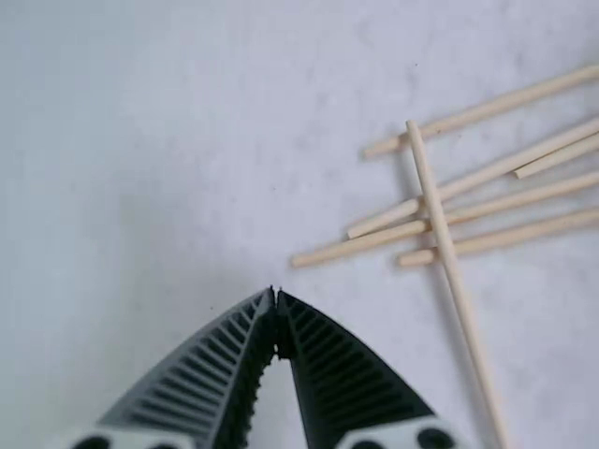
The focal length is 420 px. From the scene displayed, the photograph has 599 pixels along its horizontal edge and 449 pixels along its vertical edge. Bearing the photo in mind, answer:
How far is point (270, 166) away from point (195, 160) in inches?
1.53

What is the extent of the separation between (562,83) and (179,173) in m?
0.165

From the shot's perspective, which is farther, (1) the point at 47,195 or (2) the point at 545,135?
(1) the point at 47,195

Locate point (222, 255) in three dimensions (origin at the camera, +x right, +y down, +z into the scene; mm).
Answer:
(-34, 13, 186)

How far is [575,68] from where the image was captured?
0.161 metres

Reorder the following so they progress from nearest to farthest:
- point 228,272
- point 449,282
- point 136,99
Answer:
point 449,282
point 228,272
point 136,99

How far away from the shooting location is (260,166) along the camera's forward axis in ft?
0.625

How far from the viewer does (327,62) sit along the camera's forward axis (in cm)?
19.2

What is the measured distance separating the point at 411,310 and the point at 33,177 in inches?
8.08

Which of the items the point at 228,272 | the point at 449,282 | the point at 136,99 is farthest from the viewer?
the point at 136,99

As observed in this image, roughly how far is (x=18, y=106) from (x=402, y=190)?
0.731 ft

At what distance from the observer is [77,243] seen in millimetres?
209

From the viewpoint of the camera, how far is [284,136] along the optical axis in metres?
0.191

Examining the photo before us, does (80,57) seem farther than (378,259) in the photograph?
Yes

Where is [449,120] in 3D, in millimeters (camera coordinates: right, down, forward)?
(59, -42, 169)

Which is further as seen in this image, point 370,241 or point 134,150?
point 134,150

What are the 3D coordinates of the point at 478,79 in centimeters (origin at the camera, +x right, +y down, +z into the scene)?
(7.2, -5.9, 17.1)

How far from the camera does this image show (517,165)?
0.157m

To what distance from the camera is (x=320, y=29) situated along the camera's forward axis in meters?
0.197

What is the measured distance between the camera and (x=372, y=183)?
17.4cm

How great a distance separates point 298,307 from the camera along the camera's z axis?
122 millimetres

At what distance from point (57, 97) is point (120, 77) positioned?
4.1 centimetres

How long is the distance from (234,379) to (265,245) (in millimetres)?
93
